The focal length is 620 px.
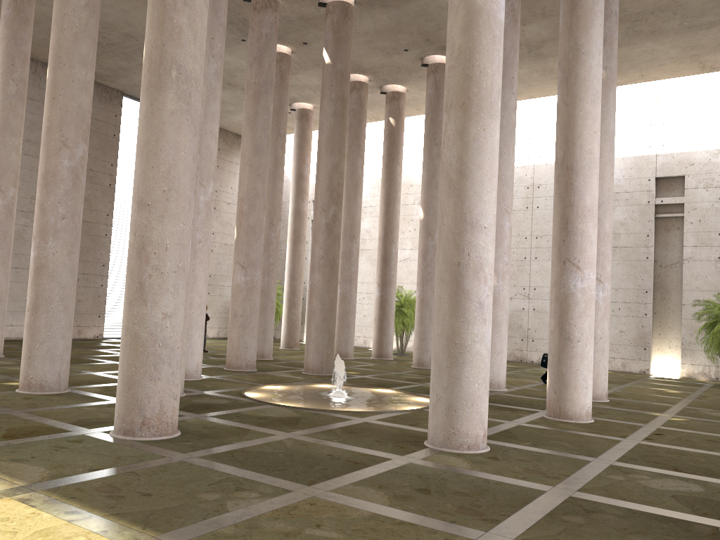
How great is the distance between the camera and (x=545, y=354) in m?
17.6

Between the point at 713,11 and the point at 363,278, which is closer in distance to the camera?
the point at 713,11

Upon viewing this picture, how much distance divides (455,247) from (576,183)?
426cm

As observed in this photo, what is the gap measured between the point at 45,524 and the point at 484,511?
3.67m

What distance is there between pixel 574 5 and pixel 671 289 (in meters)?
14.6

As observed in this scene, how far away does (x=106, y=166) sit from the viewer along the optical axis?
25926mm

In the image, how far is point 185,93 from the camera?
323 inches

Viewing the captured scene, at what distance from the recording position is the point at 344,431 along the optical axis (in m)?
9.09

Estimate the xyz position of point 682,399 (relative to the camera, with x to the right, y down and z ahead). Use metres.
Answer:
(8.05, 3.24, 15.57)

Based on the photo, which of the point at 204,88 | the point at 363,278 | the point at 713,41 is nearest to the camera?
the point at 204,88

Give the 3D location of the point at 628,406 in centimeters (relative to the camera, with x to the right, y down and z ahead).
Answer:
(587, 299, 1363)

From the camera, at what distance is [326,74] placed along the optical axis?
1721cm

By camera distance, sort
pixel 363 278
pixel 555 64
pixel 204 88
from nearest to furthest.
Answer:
pixel 204 88
pixel 555 64
pixel 363 278

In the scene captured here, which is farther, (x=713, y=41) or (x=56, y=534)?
(x=713, y=41)

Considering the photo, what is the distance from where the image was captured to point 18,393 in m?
10.9

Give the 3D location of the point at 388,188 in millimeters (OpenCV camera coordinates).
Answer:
(1088, -3103, 23821)

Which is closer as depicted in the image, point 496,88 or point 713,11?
point 496,88

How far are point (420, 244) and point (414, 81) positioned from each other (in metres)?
6.77

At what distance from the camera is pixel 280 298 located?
103ft

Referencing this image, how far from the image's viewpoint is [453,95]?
857 cm

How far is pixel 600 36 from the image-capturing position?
38.2 feet

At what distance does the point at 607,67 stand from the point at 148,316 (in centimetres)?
1219

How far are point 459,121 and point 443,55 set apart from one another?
1367 cm
